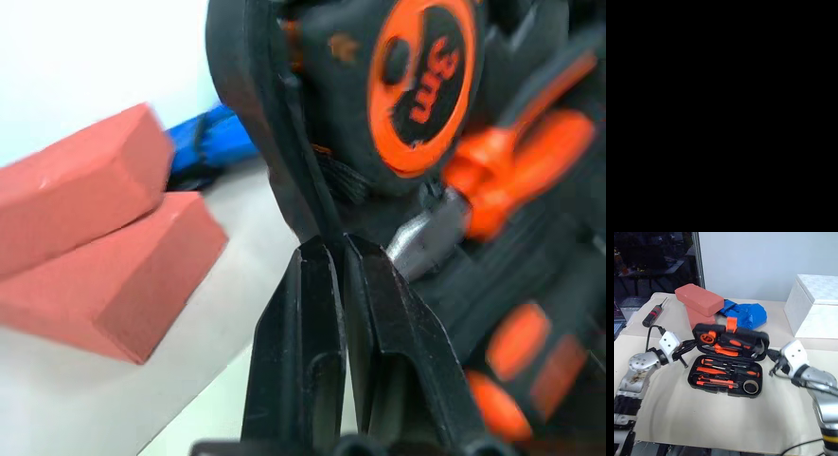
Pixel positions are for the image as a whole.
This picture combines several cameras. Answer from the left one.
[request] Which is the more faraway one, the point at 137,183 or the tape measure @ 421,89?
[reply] the point at 137,183
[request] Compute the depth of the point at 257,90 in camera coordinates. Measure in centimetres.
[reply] roughly 6.8 centimetres
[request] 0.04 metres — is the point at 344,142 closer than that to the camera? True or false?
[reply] false
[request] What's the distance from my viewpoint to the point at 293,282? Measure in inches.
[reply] roughly 2.8 inches
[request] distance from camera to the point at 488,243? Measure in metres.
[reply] roughly 0.123 metres
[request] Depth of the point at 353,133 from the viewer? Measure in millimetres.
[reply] roughly 82 millimetres
